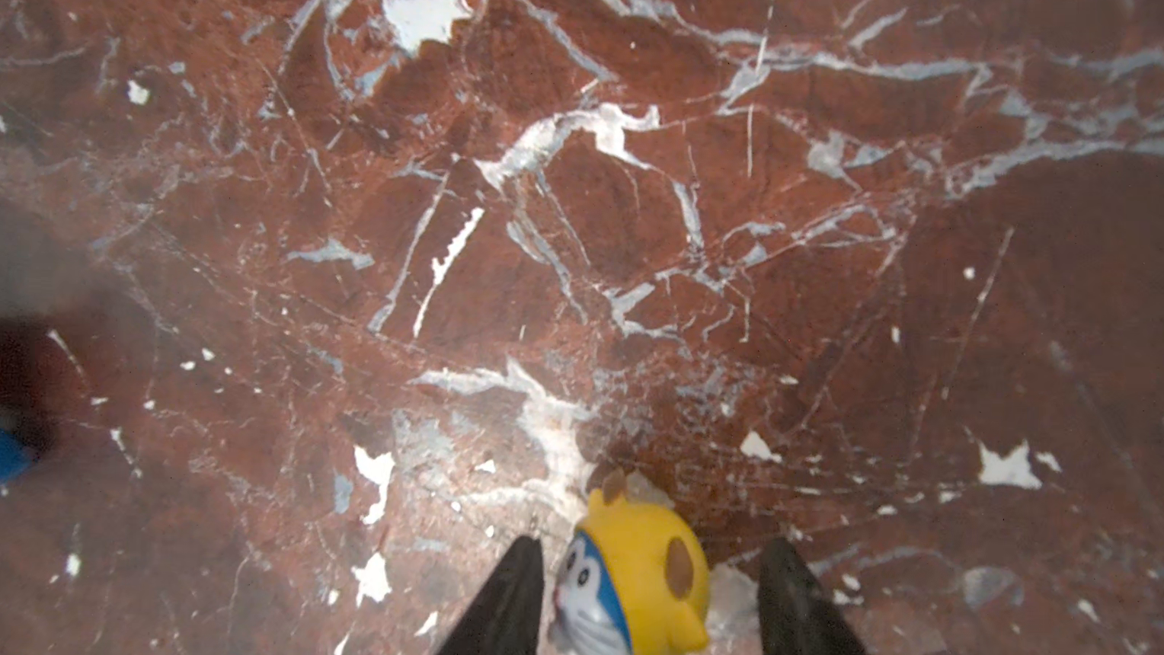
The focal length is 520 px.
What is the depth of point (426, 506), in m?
0.12
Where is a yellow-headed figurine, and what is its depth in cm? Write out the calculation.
Position in the image: (637, 589)
Opposite edges: (555, 580), (709, 639)
Apparent span = √((709 - 555)² + (639 - 580)²) = 165 px
Actual span ≈ 2.7 cm
Depth = focal length · actual span / apparent span = 520 · 2.7 / 165 = 8.5 cm
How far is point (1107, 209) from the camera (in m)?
0.10
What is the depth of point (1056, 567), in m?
0.10
